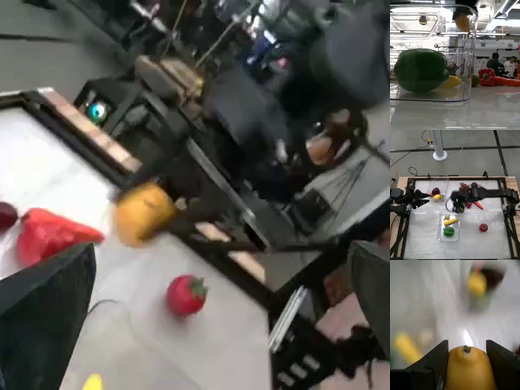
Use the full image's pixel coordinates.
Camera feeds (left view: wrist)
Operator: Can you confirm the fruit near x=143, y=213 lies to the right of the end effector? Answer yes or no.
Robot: No.
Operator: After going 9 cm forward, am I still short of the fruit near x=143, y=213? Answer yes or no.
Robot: Yes.
